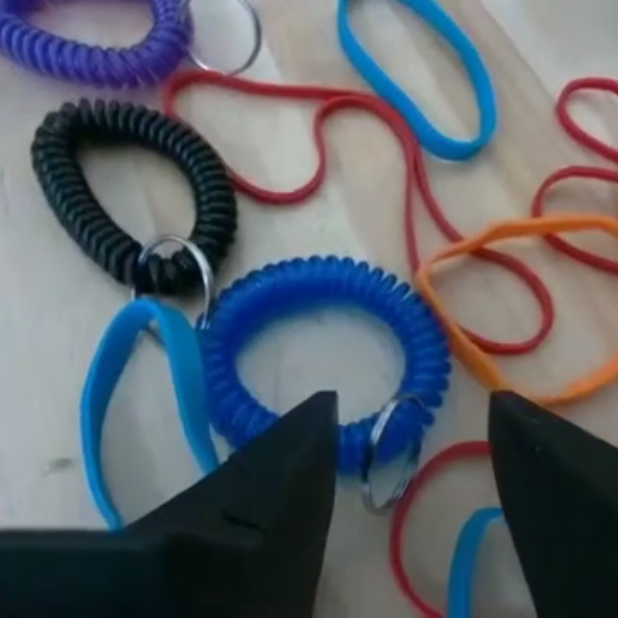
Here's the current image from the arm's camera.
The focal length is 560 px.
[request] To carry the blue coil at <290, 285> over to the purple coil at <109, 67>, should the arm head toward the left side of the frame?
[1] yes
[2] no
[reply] 1
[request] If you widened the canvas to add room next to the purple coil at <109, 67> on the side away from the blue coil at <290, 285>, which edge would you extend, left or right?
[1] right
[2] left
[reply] 2
